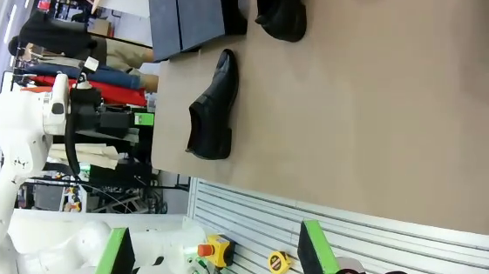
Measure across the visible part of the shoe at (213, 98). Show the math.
True span ≈ 24.1 cm
Edge pixels: (206, 158), (218, 61)
Apparent span = √((218 − 206)² + (158 − 61)²) = 98 px
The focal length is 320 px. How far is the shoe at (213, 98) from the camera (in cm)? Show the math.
Depth = focal length × true span ÷ apparent span = 320 × 24.1 ÷ 98 = 78.7 cm
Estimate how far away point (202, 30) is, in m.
0.784
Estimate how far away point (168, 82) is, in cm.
109.7
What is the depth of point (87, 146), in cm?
186.3
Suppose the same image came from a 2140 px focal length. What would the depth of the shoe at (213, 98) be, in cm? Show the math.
Depth = focal length × true span ÷ apparent span = 2140 × 24.1 ÷ 98 = 526.3 cm
